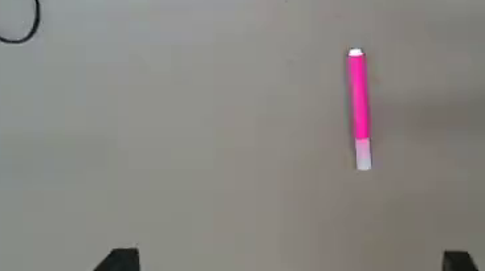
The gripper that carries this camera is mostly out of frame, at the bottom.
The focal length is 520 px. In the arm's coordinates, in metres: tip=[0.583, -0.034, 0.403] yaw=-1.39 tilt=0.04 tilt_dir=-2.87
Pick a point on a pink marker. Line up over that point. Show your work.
Pink marker: pixel (359, 91)
Going straight down, the gripper lands at: (319, 78)
Offset right in the picture ≈ 0.043 m
Offset up in the picture ≈ -0.014 m
Picture right, in the arm's axes = (cos(yaw), sin(yaw)) = (cos(-1.39), sin(-1.39)) = (0.180, -0.984)
Picture up, in the arm's axes = (-sin(yaw), cos(yaw)) = (0.984, 0.180)
Move = offset right × picture right + offset up × picture up = 0.043 × (0.180, -0.984) + (-0.014) × (0.984, 0.180) = (-0.006, -0.045) m
Target = tip + move = (0.583, -0.034) + (-0.006, -0.045) = (0.577, -0.079) m
Length of the move = √((-0.006)² + (-0.045)²) = 0.045 m
Lined up to begin with (within 0.02 m)? 0.045 ≥ 0.02, so no
